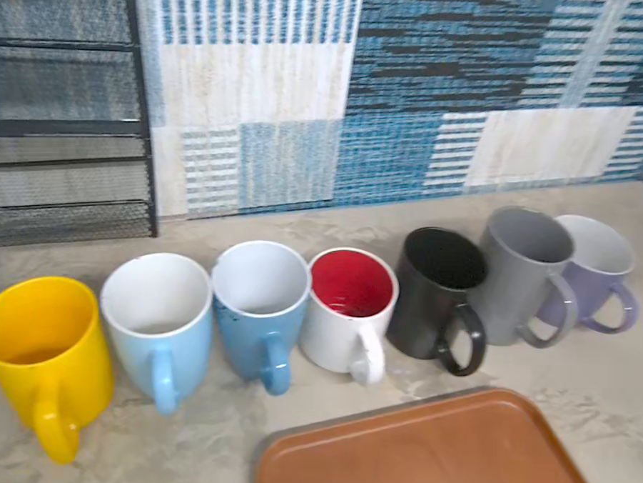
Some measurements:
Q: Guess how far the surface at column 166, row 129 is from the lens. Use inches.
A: Estimated at 21.4 inches.
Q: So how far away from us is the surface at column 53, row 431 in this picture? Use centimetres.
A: Close to 30.4 centimetres.
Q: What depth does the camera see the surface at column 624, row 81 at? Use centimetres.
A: About 71.0 centimetres from the camera.
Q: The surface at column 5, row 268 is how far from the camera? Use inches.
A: The camera is 19.6 inches from the surface at column 5, row 268.
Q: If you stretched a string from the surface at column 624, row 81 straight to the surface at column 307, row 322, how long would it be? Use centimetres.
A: Best guess: 58.6 centimetres.
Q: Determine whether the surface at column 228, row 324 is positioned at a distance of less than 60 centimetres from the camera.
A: yes
